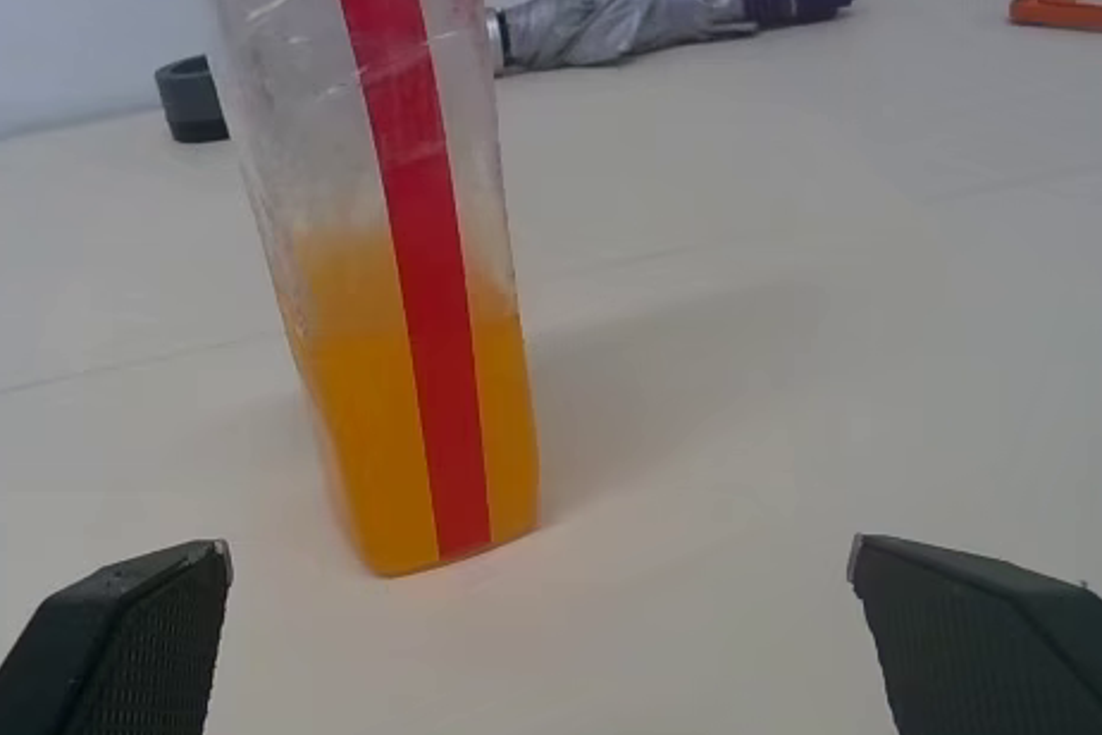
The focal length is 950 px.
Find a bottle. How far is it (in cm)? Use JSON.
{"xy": [351, 56], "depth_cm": 15.6}
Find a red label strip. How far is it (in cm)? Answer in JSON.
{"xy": [447, 383], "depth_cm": 18.6}
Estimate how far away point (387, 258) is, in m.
0.173
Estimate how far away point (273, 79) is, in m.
0.158
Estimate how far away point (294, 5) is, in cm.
15.2
